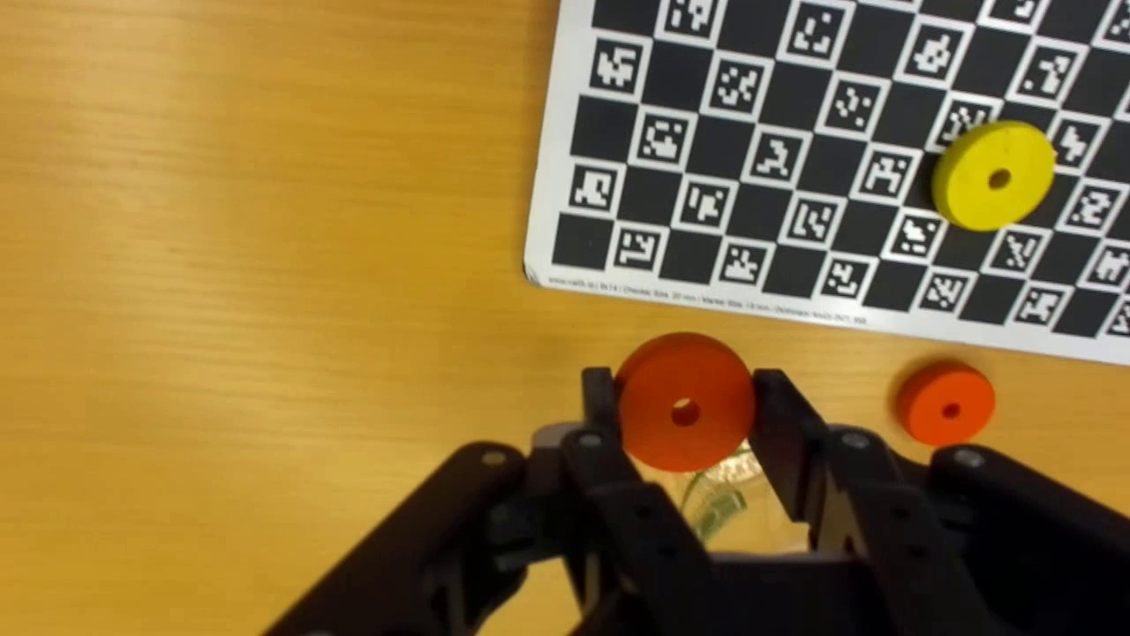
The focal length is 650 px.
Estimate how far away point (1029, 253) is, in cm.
24.1
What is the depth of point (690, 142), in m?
0.218
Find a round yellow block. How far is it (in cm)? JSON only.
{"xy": [994, 175], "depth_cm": 22.2}
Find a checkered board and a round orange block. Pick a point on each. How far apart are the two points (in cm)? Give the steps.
Checkered board: pixel (755, 117), depth: about 21.5 cm
Round orange block: pixel (684, 385), depth: about 16.0 cm
Gap in the image plane: about 9.0 cm
Depth gap = 21.5 - 16.0 = 5.5 cm
Straight-line distance = sqrt(gap in the image plane^2 + depth gap^2) = sqrt(9.0^2 + 5.5^2) = 10.5 cm
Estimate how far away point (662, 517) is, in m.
0.095
